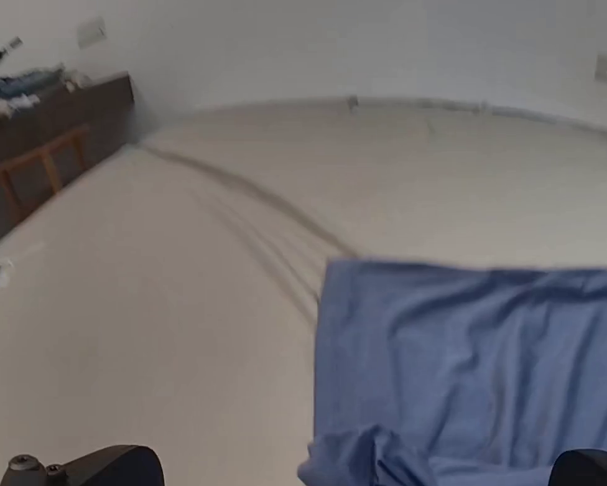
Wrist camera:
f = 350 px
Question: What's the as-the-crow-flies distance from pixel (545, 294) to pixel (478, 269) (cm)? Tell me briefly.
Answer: The distance from pixel (545, 294) to pixel (478, 269) is 8.4 cm.

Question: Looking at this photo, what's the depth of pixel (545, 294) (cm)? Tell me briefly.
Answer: The distance between the lens and pixel (545, 294) is 32.2 cm.

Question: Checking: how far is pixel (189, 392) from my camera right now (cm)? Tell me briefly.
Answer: In this image, the depth of pixel (189, 392) is roughly 28.4 cm.

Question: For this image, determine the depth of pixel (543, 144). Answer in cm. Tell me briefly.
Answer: Looking through the camera, pixel (543, 144) is about 79.4 cm away.

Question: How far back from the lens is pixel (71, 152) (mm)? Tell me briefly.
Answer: Pixel (71, 152) lies at roughly 1312 mm from the camera.

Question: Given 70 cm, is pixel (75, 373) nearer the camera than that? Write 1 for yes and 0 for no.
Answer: 1

